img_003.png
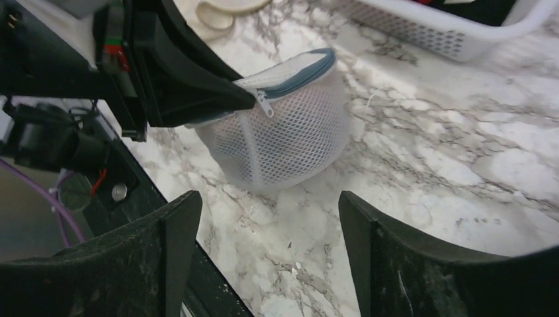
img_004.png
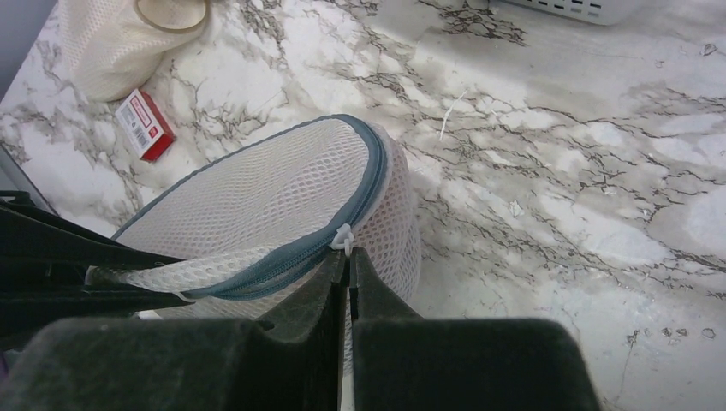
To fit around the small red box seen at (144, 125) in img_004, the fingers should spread 4.1cm.
